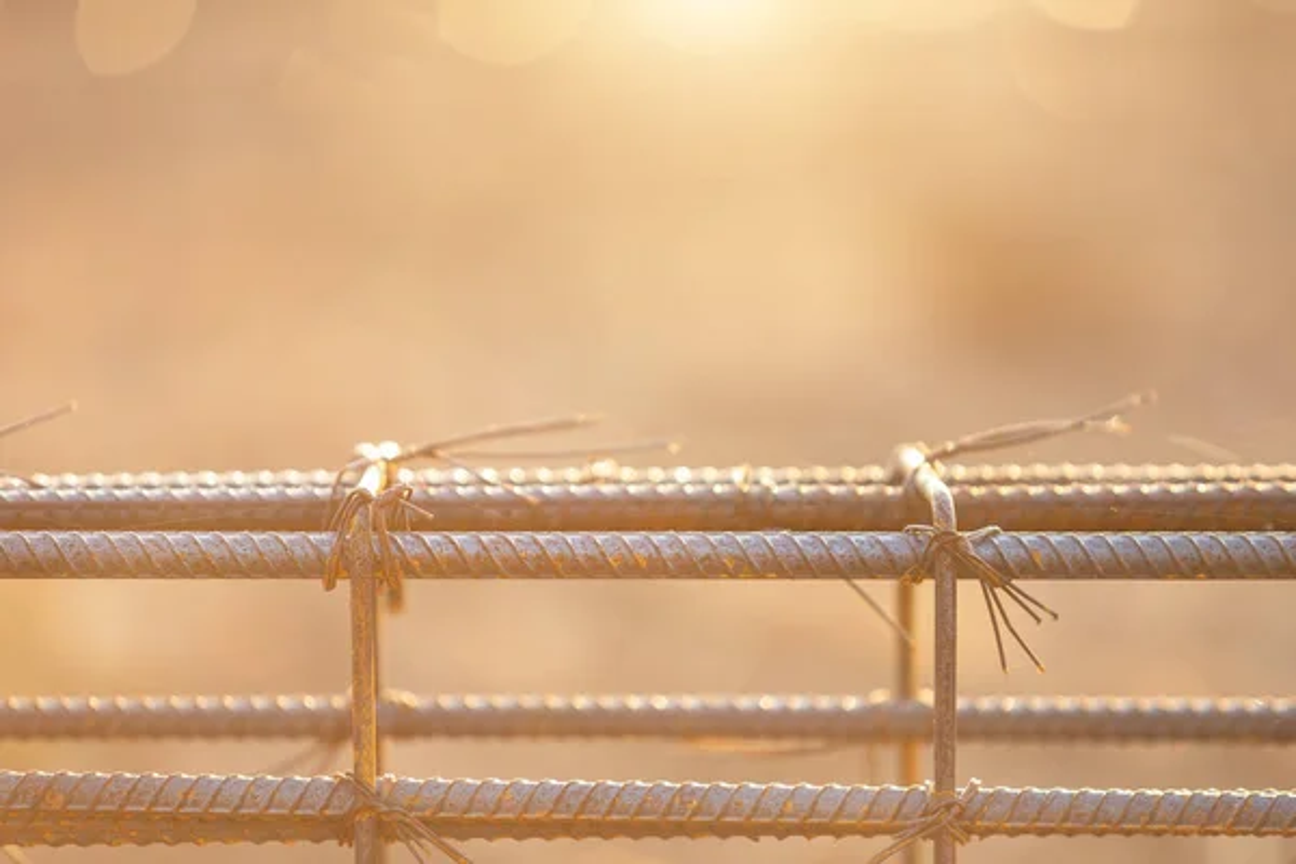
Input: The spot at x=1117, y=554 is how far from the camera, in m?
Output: 0.530 meters.
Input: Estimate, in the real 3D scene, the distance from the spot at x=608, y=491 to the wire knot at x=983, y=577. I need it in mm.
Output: It comes to 126 millimeters.
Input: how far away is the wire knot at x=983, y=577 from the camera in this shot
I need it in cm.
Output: The wire knot at x=983, y=577 sits about 53.1 centimeters away.
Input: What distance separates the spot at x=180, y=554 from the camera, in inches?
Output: I'd estimate 21.0 inches.
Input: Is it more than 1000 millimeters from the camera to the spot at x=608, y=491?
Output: No.
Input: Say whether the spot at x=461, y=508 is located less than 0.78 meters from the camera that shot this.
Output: Yes.
